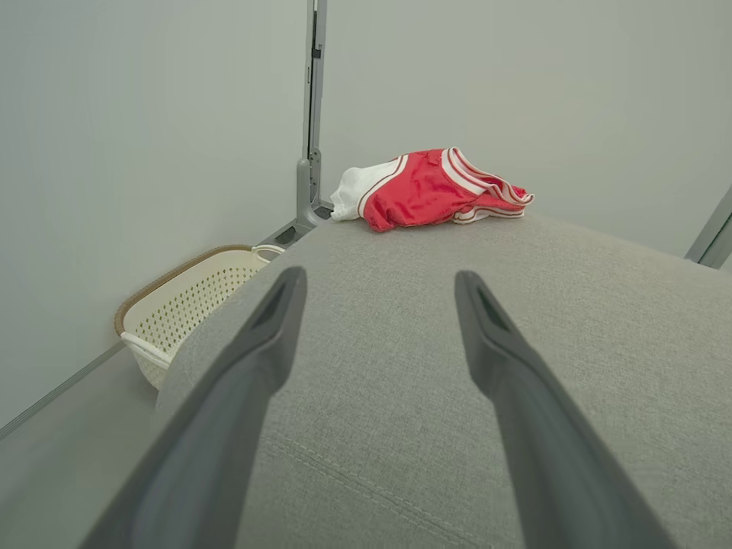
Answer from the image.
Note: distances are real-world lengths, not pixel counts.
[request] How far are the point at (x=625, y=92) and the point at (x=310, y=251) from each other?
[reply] Roughly 735 mm in a straight line.
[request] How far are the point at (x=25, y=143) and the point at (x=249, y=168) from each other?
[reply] Roughly 414 mm in a straight line.
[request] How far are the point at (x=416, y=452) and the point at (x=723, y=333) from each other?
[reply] Roughly 349 mm in a straight line.
